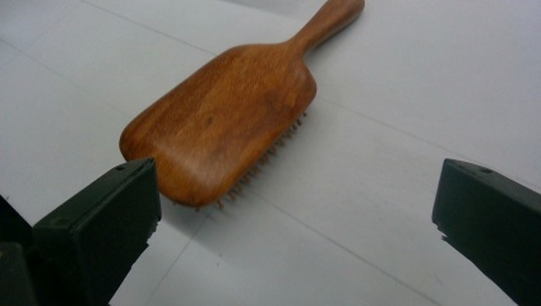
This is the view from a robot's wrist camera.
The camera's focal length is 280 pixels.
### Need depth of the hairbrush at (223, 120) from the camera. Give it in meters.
0.167

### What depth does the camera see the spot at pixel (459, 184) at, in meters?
0.081

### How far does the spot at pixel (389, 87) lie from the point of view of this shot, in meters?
0.216

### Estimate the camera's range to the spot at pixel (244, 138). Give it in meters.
0.162

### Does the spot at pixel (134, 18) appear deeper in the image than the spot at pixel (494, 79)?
Yep.

